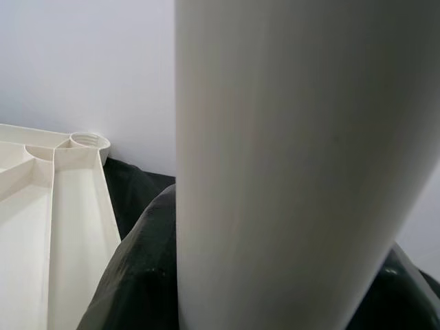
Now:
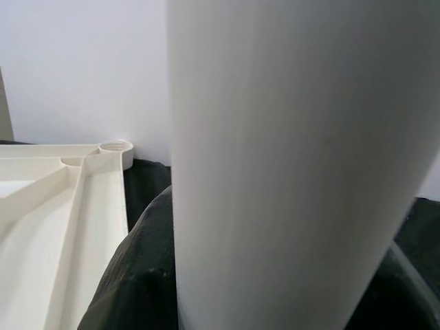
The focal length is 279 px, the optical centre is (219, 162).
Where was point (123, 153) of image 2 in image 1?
[100, 150]
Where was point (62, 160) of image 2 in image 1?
[27, 149]
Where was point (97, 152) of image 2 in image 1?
[69, 144]
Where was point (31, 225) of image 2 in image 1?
out of view
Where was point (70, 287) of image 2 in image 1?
[62, 326]
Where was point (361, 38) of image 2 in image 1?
out of view
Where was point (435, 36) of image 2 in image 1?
out of view
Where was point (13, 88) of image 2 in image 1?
out of view
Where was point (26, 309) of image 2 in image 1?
out of view
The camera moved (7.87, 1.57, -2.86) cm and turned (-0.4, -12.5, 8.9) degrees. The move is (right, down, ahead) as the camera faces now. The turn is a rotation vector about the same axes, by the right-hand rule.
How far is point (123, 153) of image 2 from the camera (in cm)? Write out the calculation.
Same point in image 1: (100, 150)
Lens distortion: small
Without the rotation = (100, 150) rotated by (0.4, 12.5, -8.9) degrees = (166, 162)
Shift in x = 166 - 123 = 43 px
Pixels from centre = 166 - 219 = -53 px
Depth = (focal length * move right - pixels from centre * move ahead) / shift = (279 * 7.87 - (-53) * (-2.86)) / 43 = (2195.73 - 151.58) / 43 = 2044.15 / 43 = 47.5 cm
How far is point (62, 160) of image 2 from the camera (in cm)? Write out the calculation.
Same point in image 1: (27, 149)
Lens distortion: small
Without the rotation = (27, 149) rotated by (0.4, 12.5, -8.9) degrees = (106, 171)
Shift in x = 106 - 62 = 44 px
Pixels from centre = 106 - 219 = -113 px
Depth = (focal length * move right - pixels from centre * move ahead) / shift = (279 * 7.87 - (-113) * (-2.86)) / 44 = (2195.73 - 323.18) / 44 = 1872.55 / 44 = 42.6 cm
